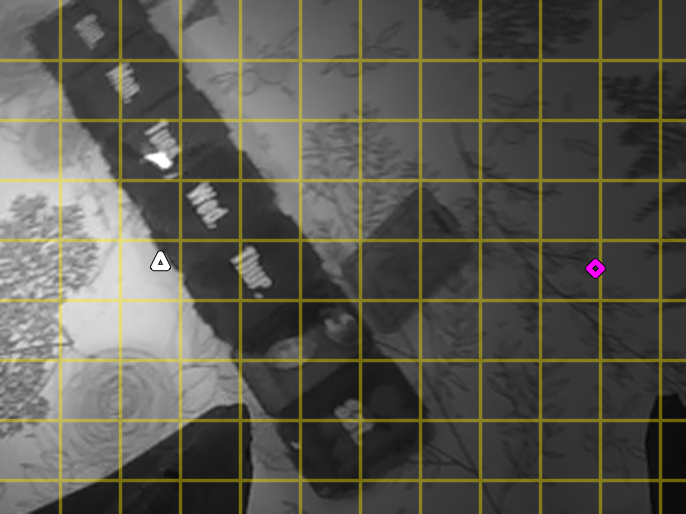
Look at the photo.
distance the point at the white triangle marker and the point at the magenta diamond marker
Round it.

15 cm

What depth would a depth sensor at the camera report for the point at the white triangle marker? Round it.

33 cm

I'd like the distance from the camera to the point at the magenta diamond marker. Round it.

29 cm

